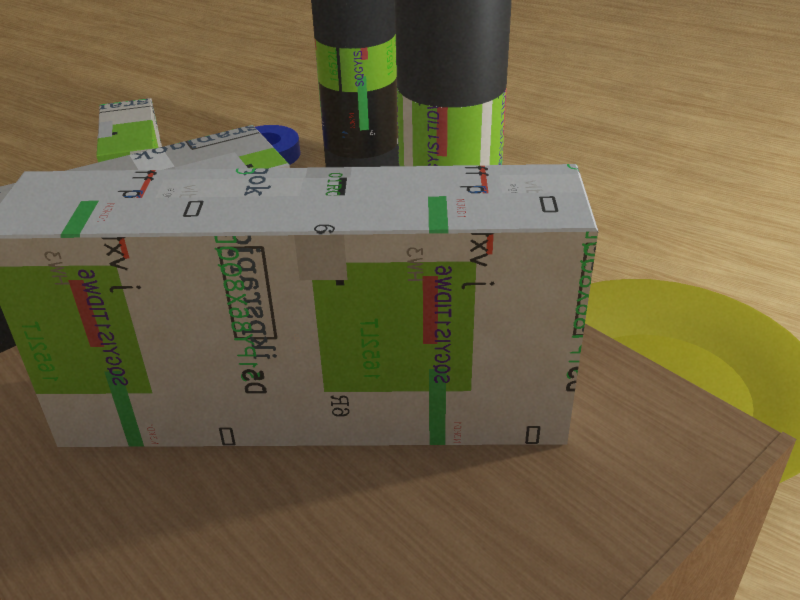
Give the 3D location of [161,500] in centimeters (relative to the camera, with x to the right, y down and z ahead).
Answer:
(-8.1, 6.8, 28.4)

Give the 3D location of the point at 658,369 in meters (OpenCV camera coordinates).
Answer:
(0.102, 0.028, 0.329)

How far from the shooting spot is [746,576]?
1.585ft

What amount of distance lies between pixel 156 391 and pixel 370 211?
10.0cm

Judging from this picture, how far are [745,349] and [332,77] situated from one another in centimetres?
42.8

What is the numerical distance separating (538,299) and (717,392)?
15.43 inches

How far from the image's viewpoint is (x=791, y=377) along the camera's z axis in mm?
591

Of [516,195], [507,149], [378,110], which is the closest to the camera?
[516,195]

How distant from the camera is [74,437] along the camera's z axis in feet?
0.983

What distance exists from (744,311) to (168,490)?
1.636 ft

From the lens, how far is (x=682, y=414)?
31.0 cm

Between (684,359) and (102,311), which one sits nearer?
(102,311)

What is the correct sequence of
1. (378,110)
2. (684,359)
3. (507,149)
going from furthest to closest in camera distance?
(507,149) → (378,110) → (684,359)

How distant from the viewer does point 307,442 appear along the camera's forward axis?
0.983 ft

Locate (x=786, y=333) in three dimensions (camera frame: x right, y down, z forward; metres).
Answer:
(0.287, 0.025, 0.617)

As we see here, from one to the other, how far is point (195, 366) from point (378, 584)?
0.092m

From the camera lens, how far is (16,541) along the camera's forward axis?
10.69 inches

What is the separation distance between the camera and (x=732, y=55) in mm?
1099

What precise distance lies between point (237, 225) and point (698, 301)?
0.499m

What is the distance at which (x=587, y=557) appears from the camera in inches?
10.31

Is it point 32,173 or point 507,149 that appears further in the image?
point 507,149

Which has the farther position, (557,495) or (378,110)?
(378,110)

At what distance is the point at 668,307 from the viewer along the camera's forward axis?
25.97 inches
